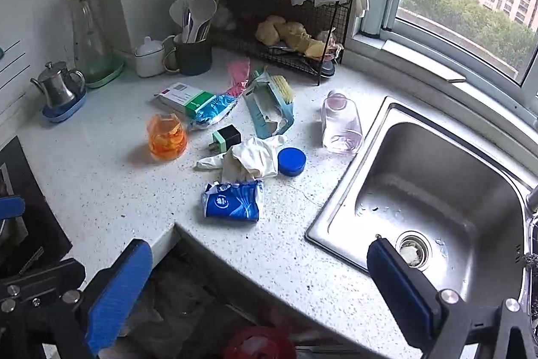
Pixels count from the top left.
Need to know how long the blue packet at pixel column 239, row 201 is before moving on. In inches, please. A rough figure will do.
3 inches
